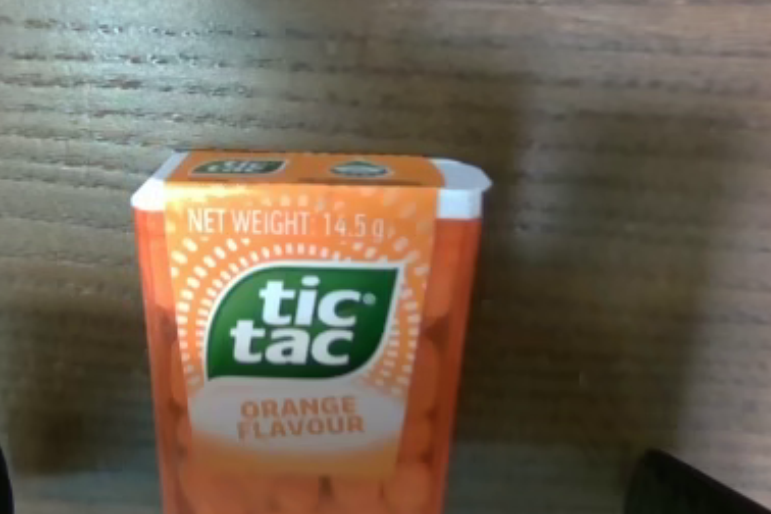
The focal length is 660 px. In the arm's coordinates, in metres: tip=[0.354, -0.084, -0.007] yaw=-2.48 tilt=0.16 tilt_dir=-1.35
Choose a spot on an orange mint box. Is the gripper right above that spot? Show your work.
Orange mint box: pixel (315, 376)
Where the gripper would land: (305, 489)
Gap right in the picture ≈ 0.001 m
Gap up in the picture ≈ 0.026 m
Picture right, in the arm's axes = (cos(yaw), sin(yaw)) = (cos(-2.48), sin(-2.48)) = (-0.789, -0.614)
Picture up, in the arm's axes = (-sin(yaw), cos(yaw)) = (0.614, -0.789)
Move = gap right * picture right + gap up * picture up = 0.001 * (-0.789, -0.614) + 0.026 * (0.614, -0.789) = (0.015, -0.021) m
New position = tip + move = (0.354, -0.084) + (0.015, -0.021) = (0.369, -0.105) m
Length of the move = sqrt(0.015^2 + (-0.021)^2) = 0.026 m
Lined up (within 0.02 m)? 0.026 >= 0.02, so no
